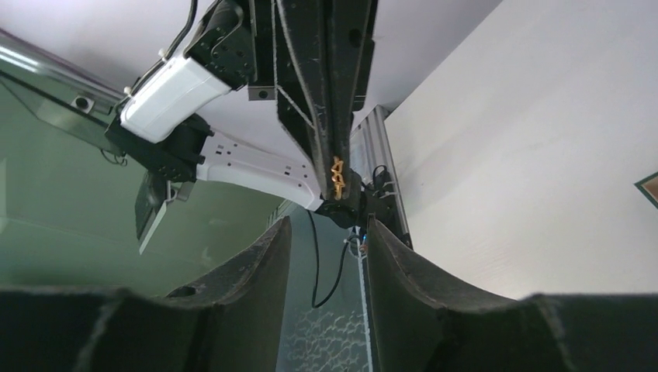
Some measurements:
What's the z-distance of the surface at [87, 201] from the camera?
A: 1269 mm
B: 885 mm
A
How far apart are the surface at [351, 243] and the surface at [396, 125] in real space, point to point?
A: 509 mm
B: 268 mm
B
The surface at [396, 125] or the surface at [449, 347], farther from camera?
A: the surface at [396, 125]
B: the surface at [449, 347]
A
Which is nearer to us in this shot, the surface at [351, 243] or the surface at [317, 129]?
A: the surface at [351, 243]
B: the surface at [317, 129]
B
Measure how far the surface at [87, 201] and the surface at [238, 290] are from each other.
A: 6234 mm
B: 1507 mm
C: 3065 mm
B
